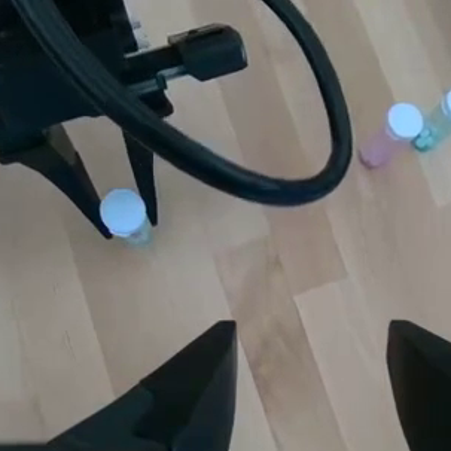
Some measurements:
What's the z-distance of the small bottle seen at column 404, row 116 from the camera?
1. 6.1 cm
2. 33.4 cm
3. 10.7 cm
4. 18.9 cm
2
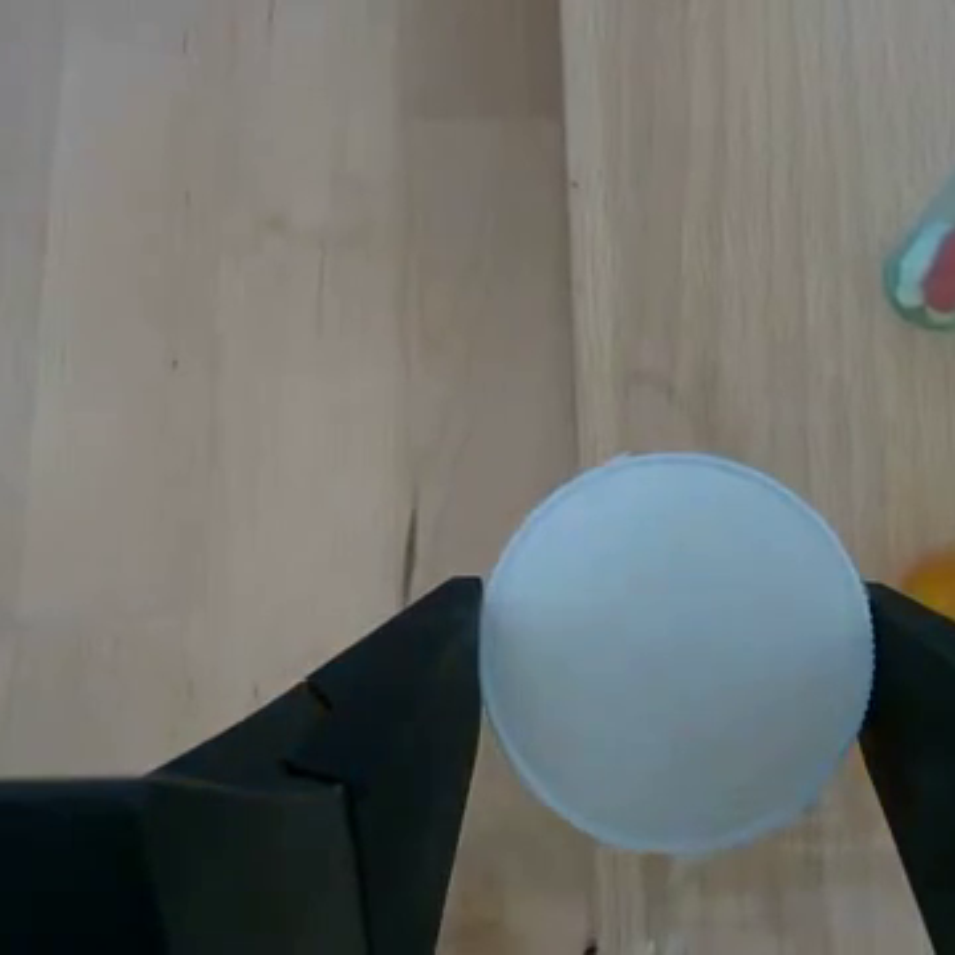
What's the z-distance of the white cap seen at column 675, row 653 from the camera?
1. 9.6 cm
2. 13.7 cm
1
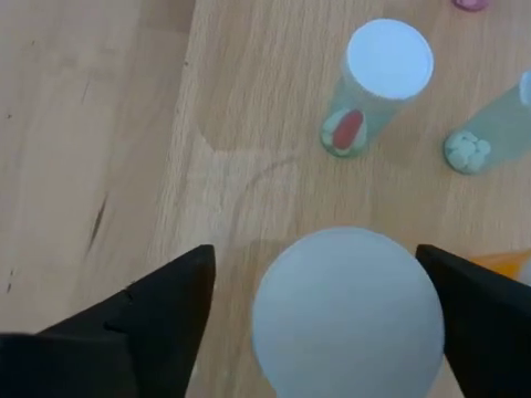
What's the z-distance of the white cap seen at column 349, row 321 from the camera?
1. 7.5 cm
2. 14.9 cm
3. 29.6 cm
1
